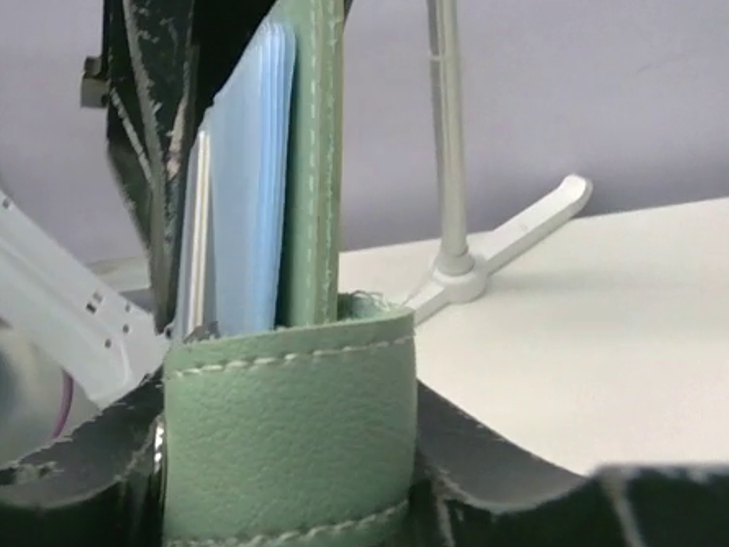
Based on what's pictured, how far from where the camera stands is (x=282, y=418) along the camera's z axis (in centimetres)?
8.1

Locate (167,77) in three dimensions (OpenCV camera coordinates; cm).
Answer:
(-5.2, -5.2, 18.1)

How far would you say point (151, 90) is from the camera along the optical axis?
0.181 metres

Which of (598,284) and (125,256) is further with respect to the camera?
(125,256)

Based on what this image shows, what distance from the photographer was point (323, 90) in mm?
96

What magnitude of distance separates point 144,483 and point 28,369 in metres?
0.735

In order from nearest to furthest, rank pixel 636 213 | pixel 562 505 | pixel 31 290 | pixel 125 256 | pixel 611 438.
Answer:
pixel 562 505 < pixel 31 290 < pixel 611 438 < pixel 636 213 < pixel 125 256

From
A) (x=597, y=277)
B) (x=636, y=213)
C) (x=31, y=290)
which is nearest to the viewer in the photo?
(x=31, y=290)

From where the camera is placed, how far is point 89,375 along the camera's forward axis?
0.476 m

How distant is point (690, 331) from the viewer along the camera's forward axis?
647 mm

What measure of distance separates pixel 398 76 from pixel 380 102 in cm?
3.3

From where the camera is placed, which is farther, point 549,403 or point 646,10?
point 646,10

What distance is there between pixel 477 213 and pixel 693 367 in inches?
11.30

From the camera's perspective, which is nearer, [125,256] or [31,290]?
[31,290]

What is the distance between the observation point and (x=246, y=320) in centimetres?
10.1

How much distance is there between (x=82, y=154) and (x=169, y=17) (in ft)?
2.059

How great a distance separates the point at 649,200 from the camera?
81.1cm

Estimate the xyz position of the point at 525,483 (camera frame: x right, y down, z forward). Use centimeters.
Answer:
(1.6, 2.1, 7.3)

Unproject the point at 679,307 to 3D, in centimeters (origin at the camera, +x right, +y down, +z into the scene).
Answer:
(28.0, 3.0, 66.9)

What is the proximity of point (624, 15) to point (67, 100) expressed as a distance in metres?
0.549

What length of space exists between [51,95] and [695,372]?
2.154 feet

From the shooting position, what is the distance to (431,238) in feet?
2.734

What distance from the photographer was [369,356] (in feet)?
0.279
